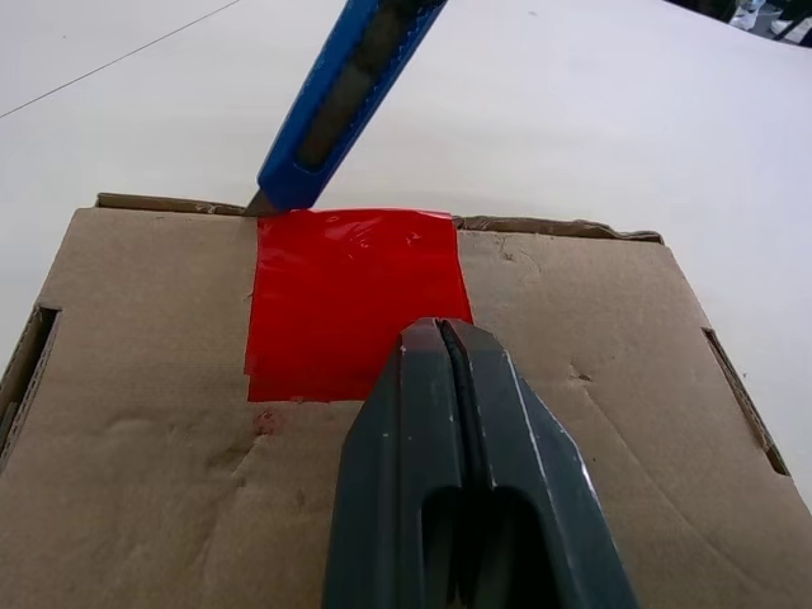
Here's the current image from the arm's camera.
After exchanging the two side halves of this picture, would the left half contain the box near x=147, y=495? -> no
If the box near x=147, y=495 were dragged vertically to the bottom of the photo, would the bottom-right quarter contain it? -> no
